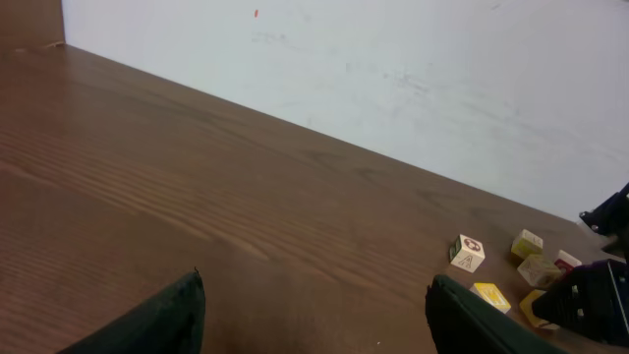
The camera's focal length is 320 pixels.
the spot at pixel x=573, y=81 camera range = 51 cm.
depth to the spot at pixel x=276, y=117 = 61 cm.
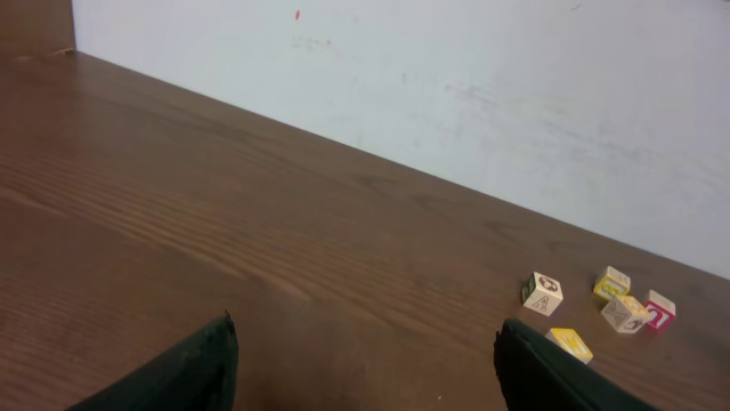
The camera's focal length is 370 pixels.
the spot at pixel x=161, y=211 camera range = 35 cm.
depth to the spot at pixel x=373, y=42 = 53 cm.
